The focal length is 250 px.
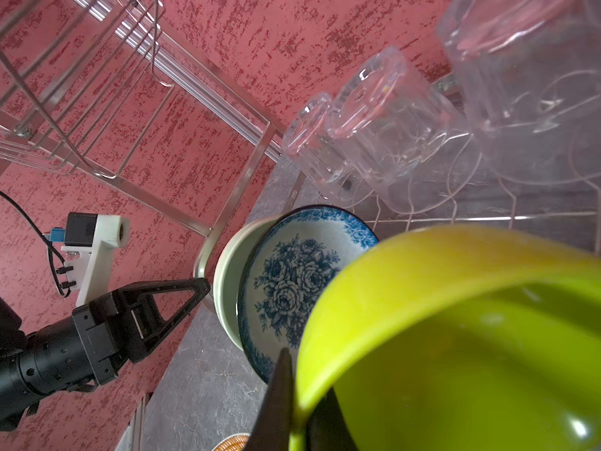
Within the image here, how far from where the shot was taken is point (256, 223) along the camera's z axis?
0.693ft

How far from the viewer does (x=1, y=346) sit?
204 millimetres

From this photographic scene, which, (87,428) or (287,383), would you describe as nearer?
(287,383)

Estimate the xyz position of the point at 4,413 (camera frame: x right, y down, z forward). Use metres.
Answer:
(-0.251, 0.149, 0.212)

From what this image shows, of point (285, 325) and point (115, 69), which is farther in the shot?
point (115, 69)

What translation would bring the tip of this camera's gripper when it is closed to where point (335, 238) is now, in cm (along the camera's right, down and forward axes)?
(3.1, -3.9, 10.7)

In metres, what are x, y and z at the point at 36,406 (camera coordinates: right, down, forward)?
(-0.249, 0.159, 0.237)

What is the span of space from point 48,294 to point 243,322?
67.1cm

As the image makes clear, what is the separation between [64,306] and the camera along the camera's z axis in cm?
58.1

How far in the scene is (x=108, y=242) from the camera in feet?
0.813

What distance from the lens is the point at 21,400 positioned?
214 millimetres

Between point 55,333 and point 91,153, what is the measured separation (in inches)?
20.30

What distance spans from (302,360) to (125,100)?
75.9 cm

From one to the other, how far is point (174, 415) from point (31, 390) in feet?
1.117

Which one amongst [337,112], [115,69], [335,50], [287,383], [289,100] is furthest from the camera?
[115,69]

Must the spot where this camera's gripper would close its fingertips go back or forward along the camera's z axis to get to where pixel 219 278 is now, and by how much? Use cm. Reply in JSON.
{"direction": "forward", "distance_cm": 9.8}

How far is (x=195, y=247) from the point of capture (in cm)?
72.2

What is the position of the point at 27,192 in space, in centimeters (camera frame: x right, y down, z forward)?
(-59.3, -6.7, 53.5)

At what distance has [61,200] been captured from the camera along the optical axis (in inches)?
22.20

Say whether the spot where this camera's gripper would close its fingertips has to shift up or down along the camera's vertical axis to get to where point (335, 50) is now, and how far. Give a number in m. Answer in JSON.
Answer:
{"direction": "up", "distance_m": 0.297}

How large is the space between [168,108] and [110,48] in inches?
6.46

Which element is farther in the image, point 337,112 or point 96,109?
point 96,109

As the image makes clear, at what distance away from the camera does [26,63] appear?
0.517m

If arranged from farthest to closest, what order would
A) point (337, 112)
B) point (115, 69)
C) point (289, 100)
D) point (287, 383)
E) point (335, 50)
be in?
1. point (115, 69)
2. point (289, 100)
3. point (335, 50)
4. point (337, 112)
5. point (287, 383)

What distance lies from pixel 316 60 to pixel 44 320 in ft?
2.547

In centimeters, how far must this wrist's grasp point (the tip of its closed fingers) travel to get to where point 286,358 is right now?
1.0

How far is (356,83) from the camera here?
0.182m
